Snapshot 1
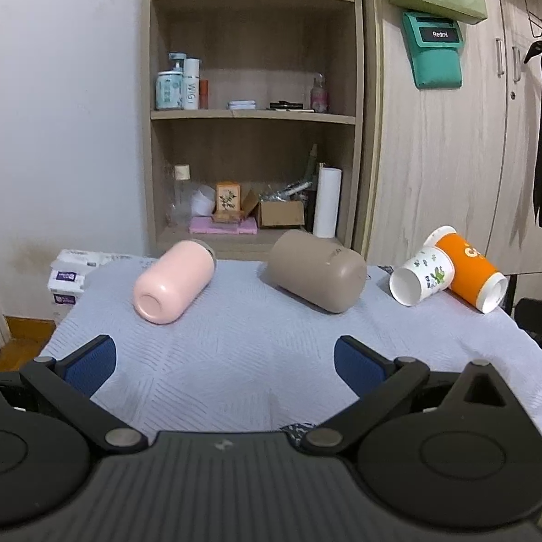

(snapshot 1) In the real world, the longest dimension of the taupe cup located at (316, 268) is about 4.7 inches.
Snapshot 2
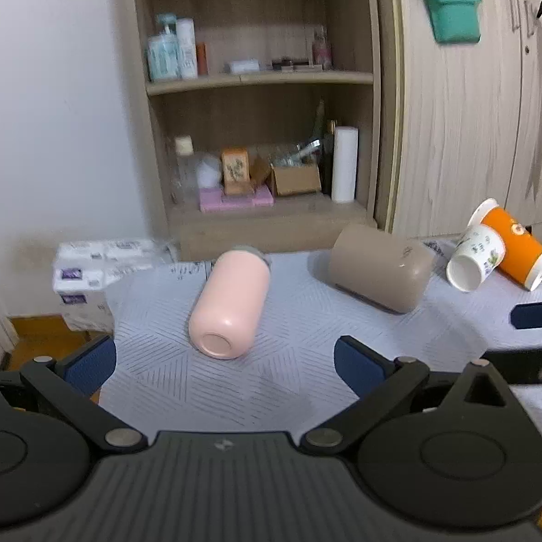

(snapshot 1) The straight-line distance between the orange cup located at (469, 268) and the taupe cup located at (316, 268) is 9.2 inches.
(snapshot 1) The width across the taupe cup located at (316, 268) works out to 3.1 inches.
